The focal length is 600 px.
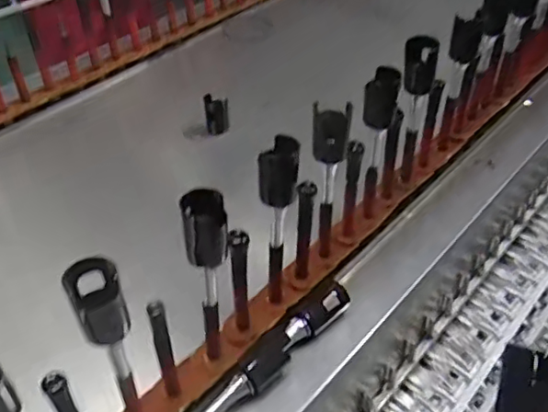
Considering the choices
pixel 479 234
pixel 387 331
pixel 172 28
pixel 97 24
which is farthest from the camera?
pixel 172 28

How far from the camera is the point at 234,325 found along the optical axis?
695 mm

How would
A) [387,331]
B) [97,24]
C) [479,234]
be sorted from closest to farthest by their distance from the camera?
[387,331] < [479,234] < [97,24]

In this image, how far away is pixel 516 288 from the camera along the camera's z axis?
3.132 ft

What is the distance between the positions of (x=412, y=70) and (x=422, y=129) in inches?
4.82

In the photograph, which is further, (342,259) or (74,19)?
(74,19)

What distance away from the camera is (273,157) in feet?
1.964

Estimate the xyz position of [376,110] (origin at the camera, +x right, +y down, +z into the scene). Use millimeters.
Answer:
(123, -114, 721)

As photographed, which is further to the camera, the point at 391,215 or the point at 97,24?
the point at 97,24

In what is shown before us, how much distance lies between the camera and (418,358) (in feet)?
2.881

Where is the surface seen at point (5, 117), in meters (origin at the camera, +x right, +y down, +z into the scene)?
(-0.463, -0.153, 1.035)

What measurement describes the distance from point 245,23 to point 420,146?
0.576m

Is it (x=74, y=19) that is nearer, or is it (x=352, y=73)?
(x=74, y=19)

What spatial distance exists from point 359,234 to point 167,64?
2.172ft

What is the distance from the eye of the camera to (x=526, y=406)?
35.9 cm

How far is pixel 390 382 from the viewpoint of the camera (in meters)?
0.835

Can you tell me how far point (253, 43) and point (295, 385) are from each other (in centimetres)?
75.1

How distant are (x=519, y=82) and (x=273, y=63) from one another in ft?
1.651

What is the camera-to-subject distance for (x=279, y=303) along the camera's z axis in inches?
28.49

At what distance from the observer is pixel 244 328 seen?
691 mm

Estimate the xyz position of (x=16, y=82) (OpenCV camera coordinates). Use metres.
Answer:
(-0.445, -0.213, 1.034)

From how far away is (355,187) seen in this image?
757 millimetres

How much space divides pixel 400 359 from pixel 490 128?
42.8cm
